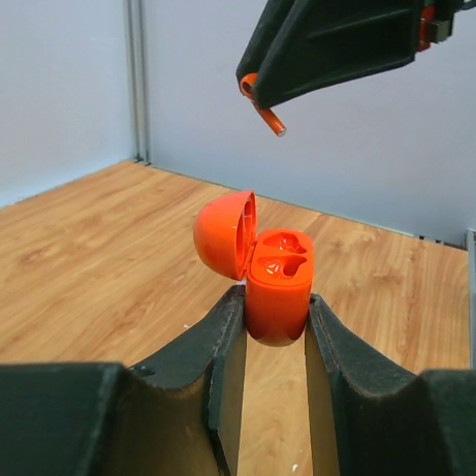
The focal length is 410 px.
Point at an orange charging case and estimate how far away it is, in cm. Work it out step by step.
Location: (275, 259)
Endpoints: (222, 197), (304, 323)
Size in pixels = √((304 - 222)² + (323 - 197)²) = 150 px
True size ≈ 4.6 cm
Distance = focal length × true size / size in pixels = 410 × 4.6 / 150 = 12.6 cm
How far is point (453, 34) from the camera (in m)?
0.630
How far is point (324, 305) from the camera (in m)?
0.126
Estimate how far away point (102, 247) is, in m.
0.569
